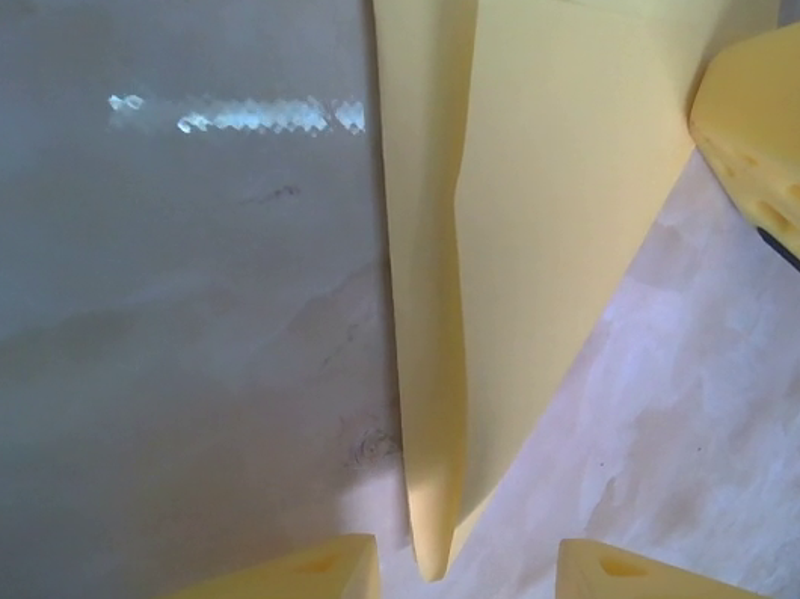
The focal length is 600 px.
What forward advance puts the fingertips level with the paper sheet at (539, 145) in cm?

About 3.0 cm

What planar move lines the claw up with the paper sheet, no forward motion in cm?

Right 1.1 cm, up 5.9 cm

